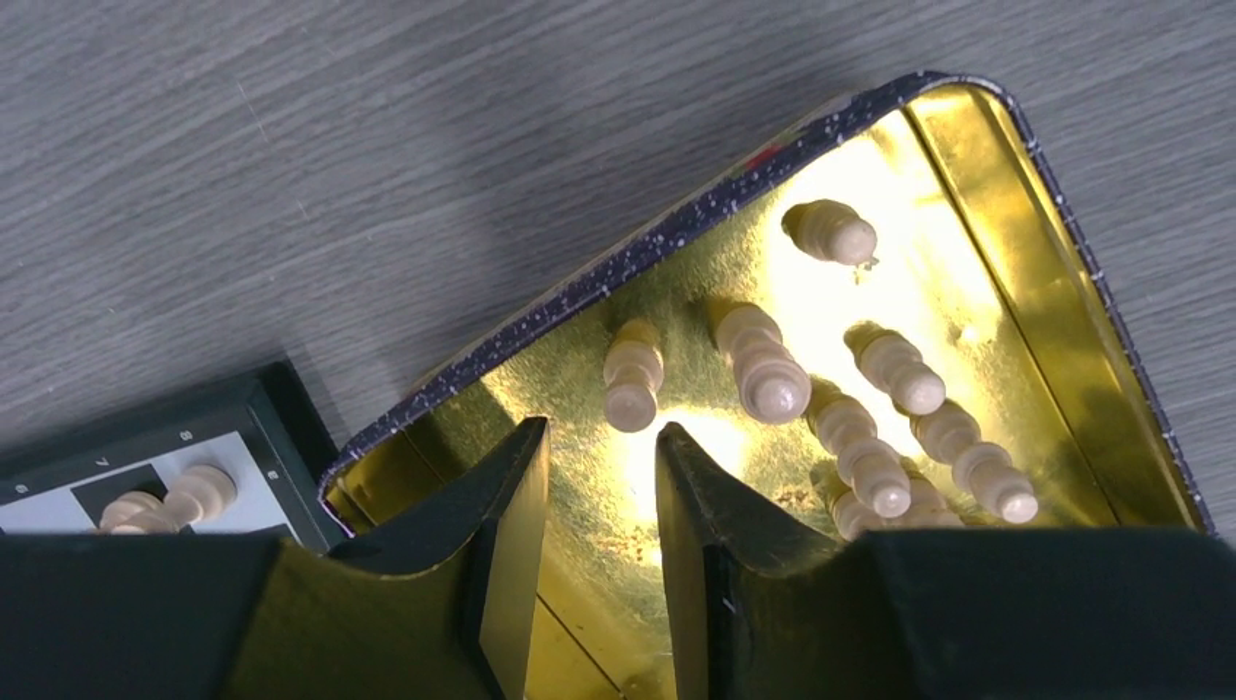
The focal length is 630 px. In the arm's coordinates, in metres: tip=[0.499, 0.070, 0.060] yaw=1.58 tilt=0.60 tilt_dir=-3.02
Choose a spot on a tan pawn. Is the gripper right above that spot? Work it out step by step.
Tan pawn: at (770, 378)
Spot straight below the gripper: (600, 424)
Gap right in the picture ~ 0.037 m
Gap up in the picture ~ 0.018 m
Picture right, in the arm's axes = (cos(yaw), sin(yaw)) = (cos(1.58), sin(1.58)) = (-0.009, 1.000)
Picture up, in the arm's axes = (-sin(yaw), cos(yaw)) = (-1.000, -0.009)
Move = gap right * picture right + gap up * picture up = 0.037 * (-0.009, 1.000) + 0.018 * (-1.000, -0.009) = (-0.018, 0.037) m
New position = tip + move = (0.499, 0.070) + (-0.018, 0.037) = (0.481, 0.107) m
Length of the move = sqrt((-0.018)**2 + 0.037**2) = 0.041 m
Lined up (within 0.02 m)? 0.041 >= 0.02, so no
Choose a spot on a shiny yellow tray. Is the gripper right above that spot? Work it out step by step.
Shiny yellow tray: at (980, 277)
Spot straight below the gripper: (600, 424)
Gap right in the picture ~ 0.101 m
Gap up in the picture ~ 0.033 m
Picture right, in the arm's axes = (cos(yaw), sin(yaw)) = (cos(1.58), sin(1.58)) = (-0.009, 1.000)
Picture up, in the arm's axes = (-sin(yaw), cos(yaw)) = (-1.000, -0.009)
Move = gap right * picture right + gap up * picture up = 0.101 * (-0.009, 1.000) + 0.033 * (-1.000, -0.009) = (-0.034, 0.101) m
New position = tip + move = (0.499, 0.070) + (-0.034, 0.101) = (0.465, 0.171) m
Length of the move = sqrt((-0.034)**2 + 0.101**2) = 0.107 m
Lined up (within 0.02 m)? 0.107 >= 0.02, so no
